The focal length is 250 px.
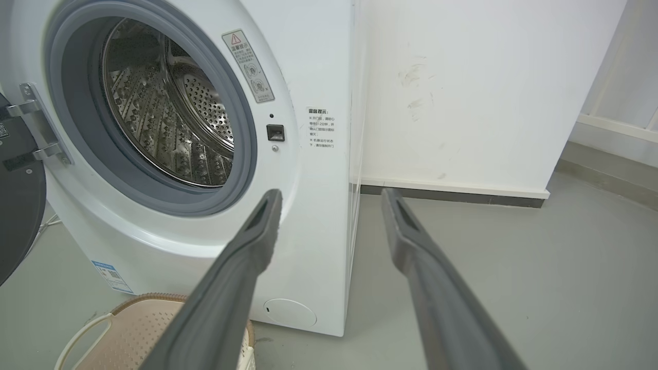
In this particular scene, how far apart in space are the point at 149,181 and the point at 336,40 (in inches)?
17.80

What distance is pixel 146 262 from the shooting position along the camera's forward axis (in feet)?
1.759

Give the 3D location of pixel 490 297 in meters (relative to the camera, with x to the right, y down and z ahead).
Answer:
(0.422, 0.301, 0.636)

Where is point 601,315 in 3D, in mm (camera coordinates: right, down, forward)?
(676, 332, 572)

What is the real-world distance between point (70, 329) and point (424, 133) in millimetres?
1164

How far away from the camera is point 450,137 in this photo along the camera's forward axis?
2.879 feet

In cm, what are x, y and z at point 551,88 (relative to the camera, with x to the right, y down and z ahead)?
(68.1, -28.2, 73.4)

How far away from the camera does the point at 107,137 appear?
462 mm

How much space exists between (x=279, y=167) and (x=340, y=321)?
1.181 ft

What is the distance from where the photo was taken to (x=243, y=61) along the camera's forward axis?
0.972ft

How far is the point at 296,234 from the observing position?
0.403 metres

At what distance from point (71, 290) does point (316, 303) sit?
0.747m

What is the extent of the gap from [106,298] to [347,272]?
68.9cm

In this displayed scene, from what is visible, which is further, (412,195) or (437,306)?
(412,195)

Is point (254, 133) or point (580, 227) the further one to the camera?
point (580, 227)

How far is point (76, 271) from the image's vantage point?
29.41 inches

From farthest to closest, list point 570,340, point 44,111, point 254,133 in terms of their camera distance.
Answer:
1. point 570,340
2. point 44,111
3. point 254,133

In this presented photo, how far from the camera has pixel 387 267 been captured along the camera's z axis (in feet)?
2.424

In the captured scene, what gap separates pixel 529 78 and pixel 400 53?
1.292ft

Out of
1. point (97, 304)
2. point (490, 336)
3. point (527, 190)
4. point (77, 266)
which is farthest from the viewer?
point (527, 190)

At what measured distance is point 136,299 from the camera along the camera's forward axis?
493mm

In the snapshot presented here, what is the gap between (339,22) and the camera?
0.242 m

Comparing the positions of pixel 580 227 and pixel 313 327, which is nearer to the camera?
pixel 313 327
